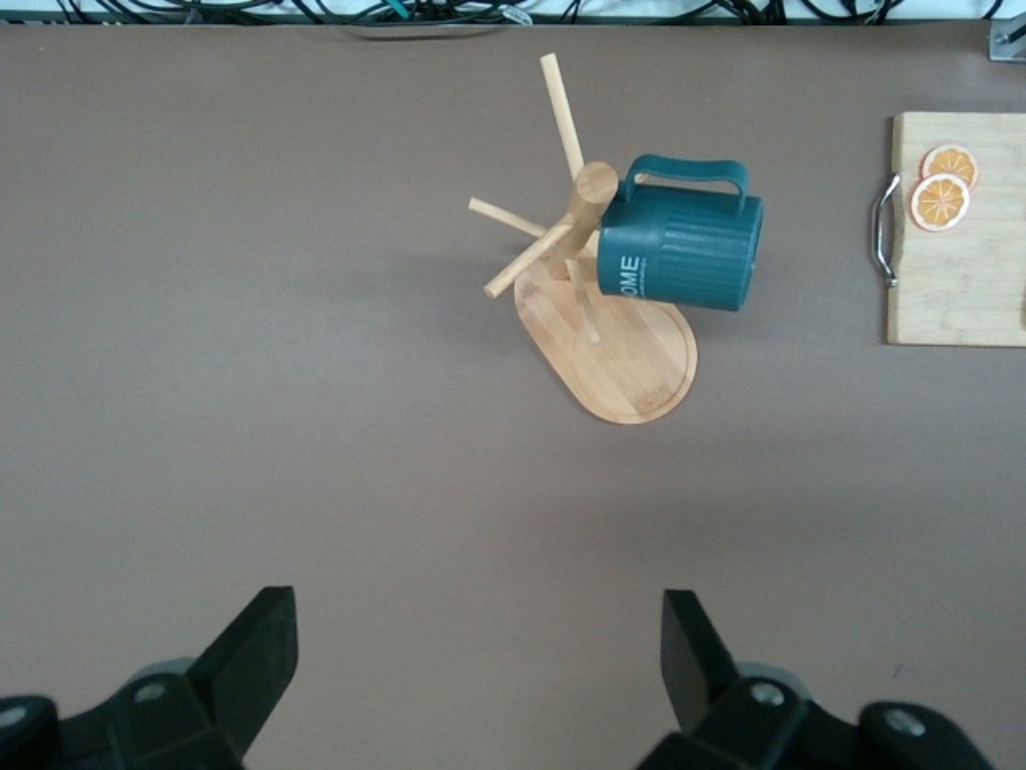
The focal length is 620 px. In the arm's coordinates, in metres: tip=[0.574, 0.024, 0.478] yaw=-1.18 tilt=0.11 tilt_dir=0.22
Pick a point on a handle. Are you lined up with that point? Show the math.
Handle: pixel (731, 167)
Where the gripper would land: (501, 461)
Gap right in the picture ~ 0.146 m
Gap up in the picture ~ 0.199 m
Picture right, in the arm's axes = (cos(yaw), sin(yaw)) = (cos(-1.18), sin(-1.18)) = (0.381, -0.925)
Picture up, in the arm's axes = (-sin(yaw), cos(yaw)) = (0.925, 0.381)
Move = gap right * picture right + gap up * picture up = 0.146 * (0.381, -0.925) + 0.199 * (0.925, 0.381) = (0.240, -0.059) m
Goal = tip + move = (0.574, 0.024) + (0.240, -0.059) = (0.814, -0.035) m
Length of the move = sqrt(0.240**2 + (-0.059)**2) = 0.247 m
Lined up (within 0.02 m)? 0.247 >= 0.02, so no
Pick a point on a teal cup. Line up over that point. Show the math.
Teal cup: pixel (675, 244)
Where the gripper would land: (501, 461)
Gap right in the picture ~ 0.116 m
Gap up in the picture ~ 0.159 m
Picture right, in the arm's axes = (cos(yaw), sin(yaw)) = (cos(-1.18), sin(-1.18)) = (0.381, -0.925)
Picture up, in the arm's axes = (-sin(yaw), cos(yaw)) = (0.925, 0.381)
Move = gap right * picture right + gap up * picture up = 0.116 * (0.381, -0.925) + 0.159 * (0.925, 0.381) = (0.191, -0.047) m
Goal = tip + move = (0.574, 0.024) + (0.191, -0.047) = (0.765, -0.023) m
Length of the move = sqrt(0.191**2 + (-0.047)**2) = 0.197 m
Lined up before moving (within 0.02 m)? 0.197 >= 0.02, so no
